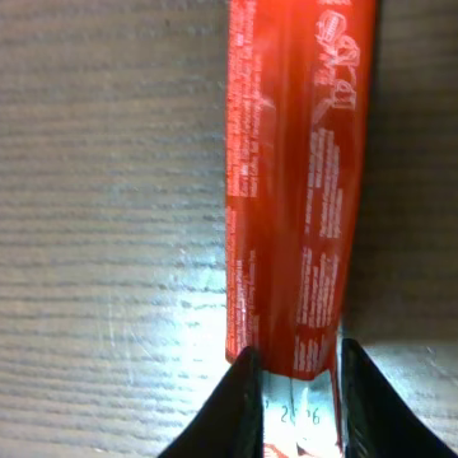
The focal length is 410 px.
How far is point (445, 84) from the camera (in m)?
0.090
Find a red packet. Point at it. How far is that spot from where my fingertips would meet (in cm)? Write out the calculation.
Where the fingertips would meet: pixel (289, 378), depth ≈ 9.5 cm
Red packet: pixel (300, 42), depth ≈ 8.4 cm
Ahead = object depth - fingertip depth = 8.4 - 9.5 = -1.1 cm
Right of the fingertips ≈ 0.2 cm
Down from the fingertips ≈ -7.3 cm
Straight-line distance = √(ahead² + right² + down²) = √((-1.1)² + 0.2² + (-7.3)²) = 7.4 cm
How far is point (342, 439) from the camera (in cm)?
9.3
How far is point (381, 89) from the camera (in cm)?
9.2
